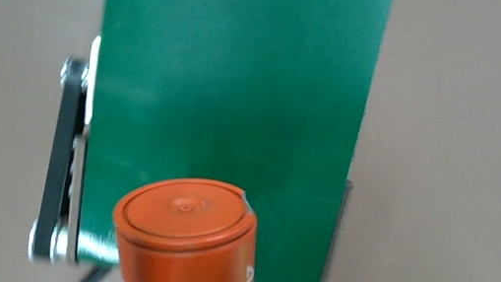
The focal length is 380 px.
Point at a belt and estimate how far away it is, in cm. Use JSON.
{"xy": [244, 75], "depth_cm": 20.4}
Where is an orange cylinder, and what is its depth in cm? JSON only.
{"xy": [185, 252], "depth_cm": 11.3}
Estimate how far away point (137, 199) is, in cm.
13.6
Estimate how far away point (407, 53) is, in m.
0.274
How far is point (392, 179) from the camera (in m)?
0.295
